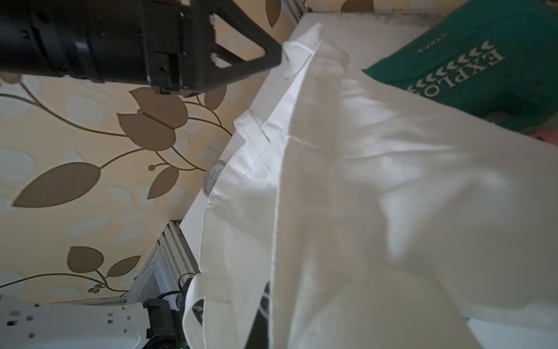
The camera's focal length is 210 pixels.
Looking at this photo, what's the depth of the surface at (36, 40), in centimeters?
12.9 centimeters
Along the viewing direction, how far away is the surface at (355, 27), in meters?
0.473 meters
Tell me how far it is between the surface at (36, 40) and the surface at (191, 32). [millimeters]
92 millimeters
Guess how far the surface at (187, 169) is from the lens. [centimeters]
64.3 centimeters
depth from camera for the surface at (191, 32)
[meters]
0.143 meters
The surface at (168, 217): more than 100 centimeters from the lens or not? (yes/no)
no
